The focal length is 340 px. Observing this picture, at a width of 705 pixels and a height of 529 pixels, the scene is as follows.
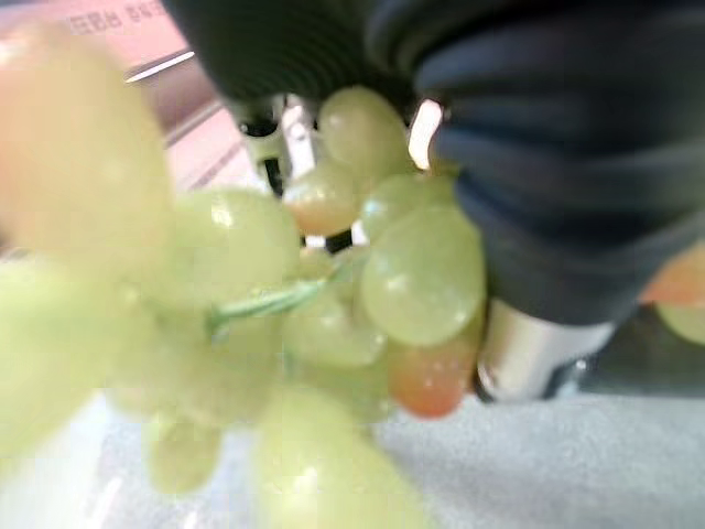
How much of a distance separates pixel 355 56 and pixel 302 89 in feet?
0.054

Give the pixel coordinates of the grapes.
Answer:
(329,298)

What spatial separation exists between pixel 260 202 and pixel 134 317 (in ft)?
0.099

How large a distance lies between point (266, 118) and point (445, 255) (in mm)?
63

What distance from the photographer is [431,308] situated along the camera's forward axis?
6.3cm

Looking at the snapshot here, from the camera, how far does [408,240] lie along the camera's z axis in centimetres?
6.3

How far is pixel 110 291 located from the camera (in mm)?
59

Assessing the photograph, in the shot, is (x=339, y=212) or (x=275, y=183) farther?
(x=275, y=183)

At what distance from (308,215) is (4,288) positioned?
0.196ft

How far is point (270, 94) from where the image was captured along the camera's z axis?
0.252 feet

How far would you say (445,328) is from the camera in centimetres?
6.6

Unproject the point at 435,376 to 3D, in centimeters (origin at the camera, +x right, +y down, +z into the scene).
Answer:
(1.7, 2.0, 7.6)

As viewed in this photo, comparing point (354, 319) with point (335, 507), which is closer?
point (335, 507)

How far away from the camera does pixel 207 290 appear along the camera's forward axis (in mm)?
65

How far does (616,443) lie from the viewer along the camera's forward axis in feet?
0.589

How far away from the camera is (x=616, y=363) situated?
0.063 metres

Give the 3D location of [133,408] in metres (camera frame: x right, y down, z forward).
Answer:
(-0.042, 0.022, 0.063)

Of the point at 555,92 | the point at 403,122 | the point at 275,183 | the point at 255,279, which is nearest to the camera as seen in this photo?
the point at 555,92
